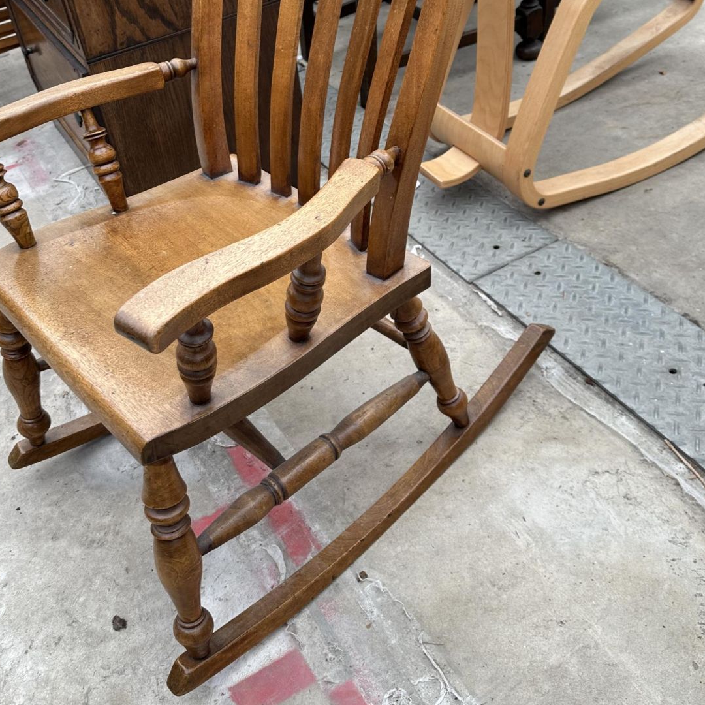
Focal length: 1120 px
In real life, the wooden seat at pixel (147, 255) is about 0.5 m long.
